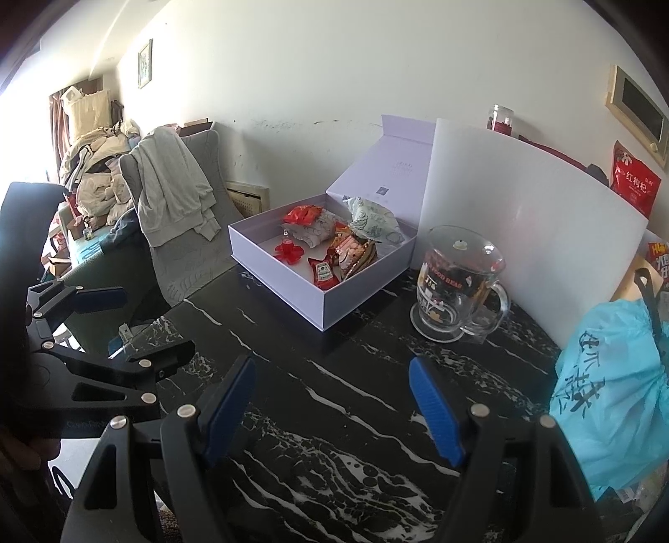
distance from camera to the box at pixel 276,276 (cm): 33
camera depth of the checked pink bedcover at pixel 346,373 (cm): No checked pink bedcover in view
